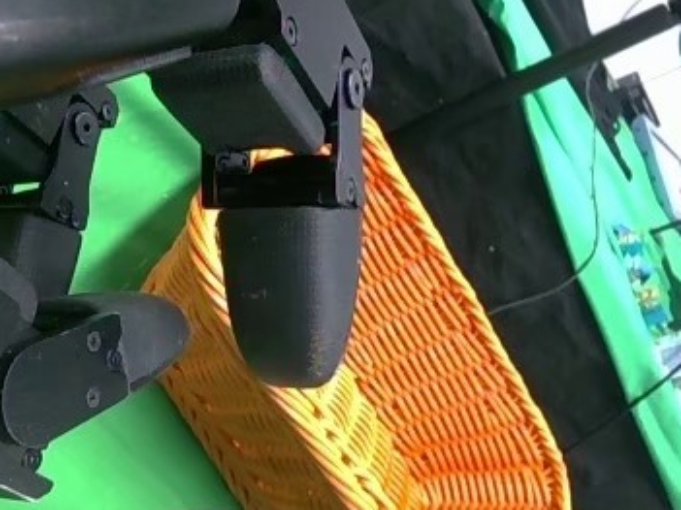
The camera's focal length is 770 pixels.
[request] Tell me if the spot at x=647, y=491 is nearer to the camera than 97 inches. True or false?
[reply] true
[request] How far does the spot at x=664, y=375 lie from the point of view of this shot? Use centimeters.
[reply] ~93.1 centimeters
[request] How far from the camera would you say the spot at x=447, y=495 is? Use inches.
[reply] ~18.7 inches
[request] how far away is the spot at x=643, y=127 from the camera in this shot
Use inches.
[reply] ~61.5 inches
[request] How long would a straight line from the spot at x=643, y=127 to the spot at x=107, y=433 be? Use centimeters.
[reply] ~147.4 centimeters
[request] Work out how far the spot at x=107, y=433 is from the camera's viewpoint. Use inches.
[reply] ~11.8 inches
